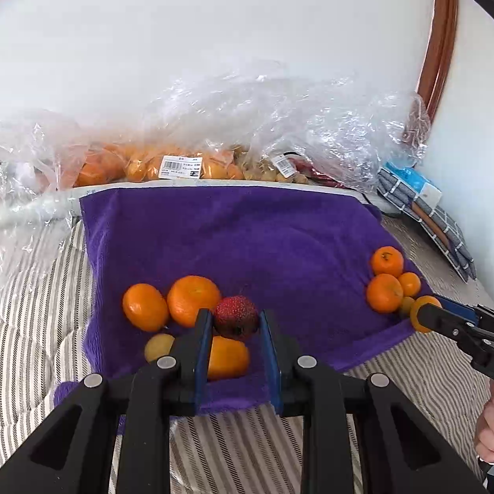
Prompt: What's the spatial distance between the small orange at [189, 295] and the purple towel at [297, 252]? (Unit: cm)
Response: About 13.9 cm.

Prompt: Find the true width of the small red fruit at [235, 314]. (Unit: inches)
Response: Best guess: 0.8 in.

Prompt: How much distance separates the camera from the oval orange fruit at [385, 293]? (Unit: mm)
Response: About 204 mm from the camera.

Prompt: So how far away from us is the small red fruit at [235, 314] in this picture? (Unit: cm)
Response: It's roughly 11.3 cm from the lens.

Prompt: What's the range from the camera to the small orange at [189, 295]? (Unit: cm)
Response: Roughly 16.7 cm.

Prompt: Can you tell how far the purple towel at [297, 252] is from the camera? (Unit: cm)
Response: Its depth is about 25.9 cm.

